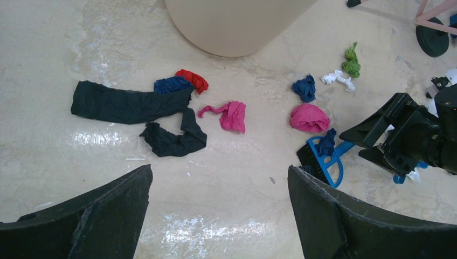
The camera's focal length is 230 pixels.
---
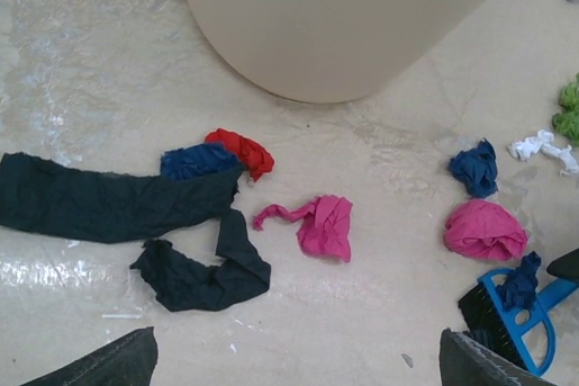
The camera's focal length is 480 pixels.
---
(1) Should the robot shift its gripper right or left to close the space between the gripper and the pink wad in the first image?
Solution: right
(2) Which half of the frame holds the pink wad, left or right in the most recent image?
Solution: right
